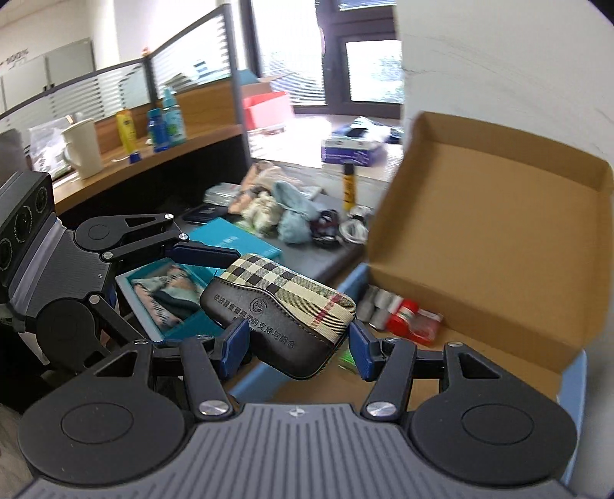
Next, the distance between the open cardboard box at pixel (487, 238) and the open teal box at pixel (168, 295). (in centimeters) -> 41.3
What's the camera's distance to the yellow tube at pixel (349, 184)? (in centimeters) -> 51.7
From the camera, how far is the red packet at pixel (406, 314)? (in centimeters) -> 32.6
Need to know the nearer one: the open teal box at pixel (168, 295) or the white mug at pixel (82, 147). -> open teal box
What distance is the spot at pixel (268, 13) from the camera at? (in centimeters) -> 141.4
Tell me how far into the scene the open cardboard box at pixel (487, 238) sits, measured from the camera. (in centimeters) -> 31.0
